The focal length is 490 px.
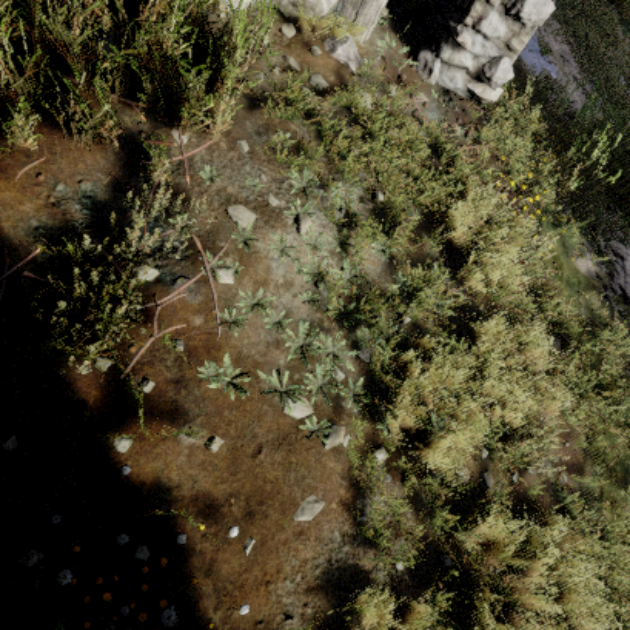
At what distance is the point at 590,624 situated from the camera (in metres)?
2.65

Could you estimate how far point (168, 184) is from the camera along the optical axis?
2697mm

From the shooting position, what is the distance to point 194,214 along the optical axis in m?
2.68

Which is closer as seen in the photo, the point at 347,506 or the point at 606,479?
the point at 347,506

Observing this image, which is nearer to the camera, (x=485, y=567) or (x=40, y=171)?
(x=40, y=171)

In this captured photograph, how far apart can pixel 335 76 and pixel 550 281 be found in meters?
2.31

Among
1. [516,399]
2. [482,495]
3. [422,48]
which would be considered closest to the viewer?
[482,495]

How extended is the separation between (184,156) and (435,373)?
188cm

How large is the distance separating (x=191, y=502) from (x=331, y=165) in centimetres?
229

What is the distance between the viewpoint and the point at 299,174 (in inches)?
125

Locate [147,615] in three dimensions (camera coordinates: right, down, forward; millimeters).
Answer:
(-638, 1140, 1746)

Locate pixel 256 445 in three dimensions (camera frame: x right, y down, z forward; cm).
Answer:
(-28, 63, 230)

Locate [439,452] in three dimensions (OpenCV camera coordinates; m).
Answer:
(0.70, 0.78, 2.76)

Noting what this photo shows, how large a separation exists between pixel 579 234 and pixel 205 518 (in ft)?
13.1

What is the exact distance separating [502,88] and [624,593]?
4.35 metres

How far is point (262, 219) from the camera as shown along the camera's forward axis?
288 centimetres

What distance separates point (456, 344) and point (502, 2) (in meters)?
2.76

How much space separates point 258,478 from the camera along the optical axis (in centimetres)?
224

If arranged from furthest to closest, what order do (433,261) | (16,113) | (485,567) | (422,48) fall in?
(422,48)
(433,261)
(485,567)
(16,113)

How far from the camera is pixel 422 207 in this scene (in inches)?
140

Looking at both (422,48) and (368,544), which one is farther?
(422,48)

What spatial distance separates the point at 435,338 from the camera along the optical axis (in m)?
3.19

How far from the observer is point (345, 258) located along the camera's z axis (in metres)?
3.07
